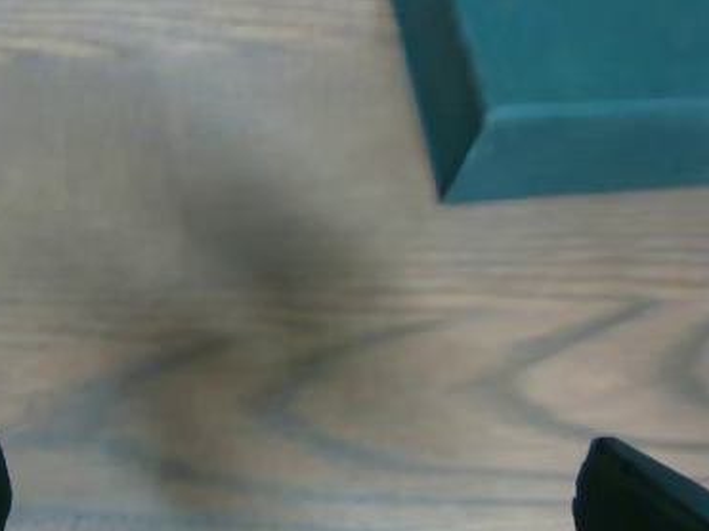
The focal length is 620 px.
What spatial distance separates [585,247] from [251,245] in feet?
0.596

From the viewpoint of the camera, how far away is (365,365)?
0.307 metres

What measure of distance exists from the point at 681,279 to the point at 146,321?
284mm

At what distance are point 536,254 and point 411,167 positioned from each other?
3.25 inches

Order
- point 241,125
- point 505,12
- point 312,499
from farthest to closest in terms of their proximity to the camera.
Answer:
point 241,125 > point 505,12 > point 312,499

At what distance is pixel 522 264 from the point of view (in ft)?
1.124

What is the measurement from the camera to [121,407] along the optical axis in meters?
0.280

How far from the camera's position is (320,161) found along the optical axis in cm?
34.9

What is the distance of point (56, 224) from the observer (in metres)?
0.310

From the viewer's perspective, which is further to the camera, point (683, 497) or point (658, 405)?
point (658, 405)

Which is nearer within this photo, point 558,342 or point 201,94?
point 558,342

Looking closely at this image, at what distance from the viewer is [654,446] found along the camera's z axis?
314mm

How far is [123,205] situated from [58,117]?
0.232ft

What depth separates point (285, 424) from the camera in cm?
28.9

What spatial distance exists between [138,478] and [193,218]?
0.432 feet

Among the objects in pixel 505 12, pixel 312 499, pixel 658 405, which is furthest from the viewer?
pixel 658 405

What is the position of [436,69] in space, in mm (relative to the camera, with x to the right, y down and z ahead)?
(43, -104, 334)

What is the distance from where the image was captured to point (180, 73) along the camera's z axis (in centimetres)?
35.9

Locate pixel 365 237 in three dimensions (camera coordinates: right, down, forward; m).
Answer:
(0.005, -0.015, 0.335)

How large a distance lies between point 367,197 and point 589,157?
0.373ft

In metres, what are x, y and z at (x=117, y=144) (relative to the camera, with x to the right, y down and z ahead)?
(-0.133, -0.068, 0.334)

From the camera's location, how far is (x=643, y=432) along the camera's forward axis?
316mm

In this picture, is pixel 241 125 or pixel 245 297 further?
pixel 241 125
